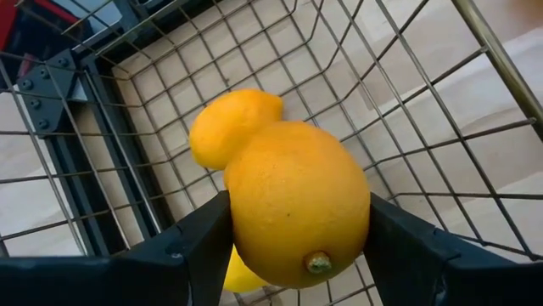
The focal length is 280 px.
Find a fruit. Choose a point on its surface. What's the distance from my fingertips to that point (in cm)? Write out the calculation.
Where the fingertips would meet: pixel (299, 203), depth ≈ 11.0 cm
Fruit: pixel (294, 178), depth ≈ 8.3 cm
Ahead = object depth − fingertip depth = 8.3 − 11.0 = -2.7 cm
Right of the fingertips ≈ -0.4 cm
Down from the fingertips ≈ -1.2 cm
Straight-line distance = √(ahead² + right² + down²) = √((-2.7)² + (-0.4)² + (-1.2)²) = 3.0 cm
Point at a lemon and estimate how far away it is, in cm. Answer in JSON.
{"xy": [242, 280], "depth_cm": 18.3}
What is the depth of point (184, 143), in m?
0.24
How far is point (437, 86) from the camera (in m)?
0.20
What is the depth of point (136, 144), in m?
0.24
